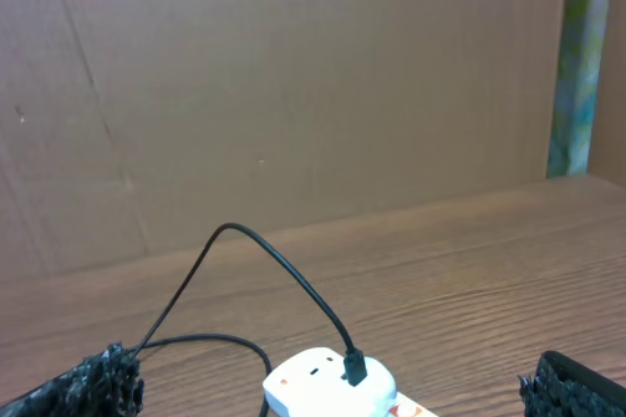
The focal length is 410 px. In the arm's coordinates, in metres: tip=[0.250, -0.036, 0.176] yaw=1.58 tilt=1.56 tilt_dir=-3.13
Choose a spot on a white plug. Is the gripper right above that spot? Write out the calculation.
White plug: at (334, 411)
Spot straight below the gripper: below the picture
Error right in the picture ≈ -0.021 m
Error up in the picture ≈ 0.104 m
Picture right, in the arm's axes = (cos(yaw), sin(yaw)) = (cos(1.58), sin(1.58)) = (-0.009, 1.000)
Picture up, in the arm's axes = (-sin(yaw), cos(yaw)) = (-1.000, -0.009)
Move = error right * picture right + error up * picture up = -0.021 * (-0.009, 1.000) + 0.104 * (-1.000, -0.009) = (-0.104, -0.022) m
Target = tip + move = (0.250, -0.036) + (-0.104, -0.022) = (0.146, -0.058) m
Length of the move = sqrt((-0.104)^2 + (-0.022)^2) = 0.106 m
Lined up (within 0.02 m)? 0.106 >= 0.02, so no
